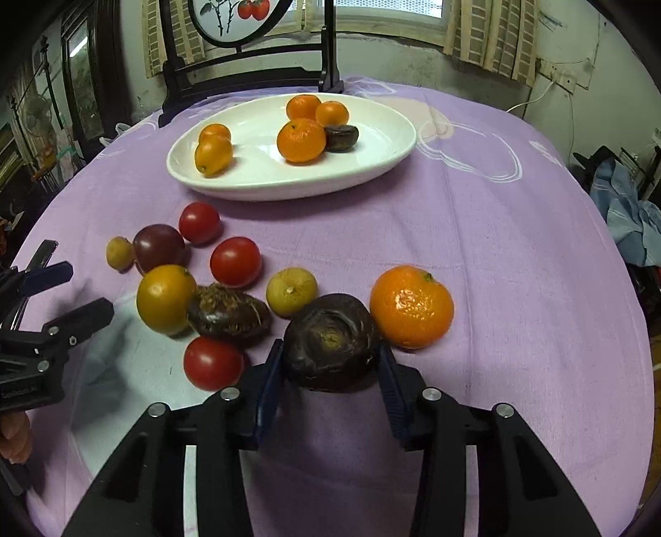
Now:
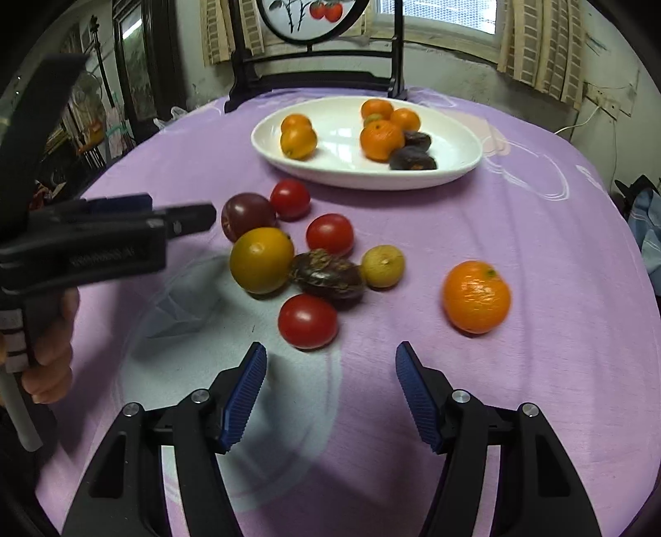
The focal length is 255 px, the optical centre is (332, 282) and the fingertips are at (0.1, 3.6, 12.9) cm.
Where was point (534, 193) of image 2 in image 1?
[481, 176]
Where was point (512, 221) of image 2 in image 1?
[453, 212]
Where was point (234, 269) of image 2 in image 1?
[140, 311]
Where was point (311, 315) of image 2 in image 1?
[213, 357]
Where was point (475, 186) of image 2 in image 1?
[410, 177]
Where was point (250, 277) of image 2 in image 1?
[156, 319]
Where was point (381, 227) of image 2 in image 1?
[297, 241]
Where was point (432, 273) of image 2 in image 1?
[354, 288]
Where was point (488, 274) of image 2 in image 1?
[422, 280]
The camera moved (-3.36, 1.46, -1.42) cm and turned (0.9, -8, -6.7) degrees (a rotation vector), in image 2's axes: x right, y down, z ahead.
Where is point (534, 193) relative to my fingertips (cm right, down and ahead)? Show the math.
Same point in image 1: (481, 176)
Lens distortion: too large to triangulate
Depth by eye ≈ 20.1 cm
Right of the camera ≈ 22.3 cm
Down from the camera ≈ -9.7 cm
From the fingertips = (right, down, depth) − fingertips = (22.3, -9.7, 20.1) − (0.1, 3.6, 12.9) = (22.2, -13.3, 7.2) cm
Would the fingertips close on that exact spot? no
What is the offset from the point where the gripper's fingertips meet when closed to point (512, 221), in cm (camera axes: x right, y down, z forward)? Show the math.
Same point in image 1: (453, 212)
Lens distortion: too large to triangulate
Depth by eye ≈ 18.1 cm
Right of the camera ≈ 16.1 cm
Down from the camera ≈ -5.4 cm
From the fingertips = (right, down, depth) − fingertips = (16.1, -5.4, 18.1) − (0.1, 3.6, 12.9) = (16.0, -9.0, 5.2) cm
Would the fingertips close on that exact spot? no
